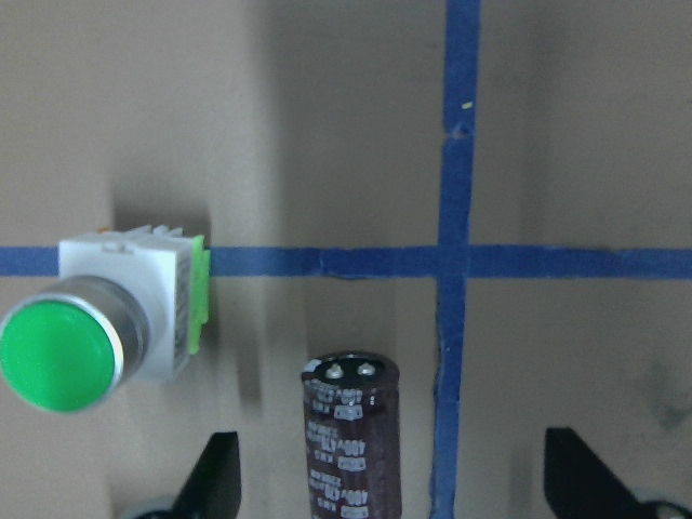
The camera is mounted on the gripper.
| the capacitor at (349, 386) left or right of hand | left |
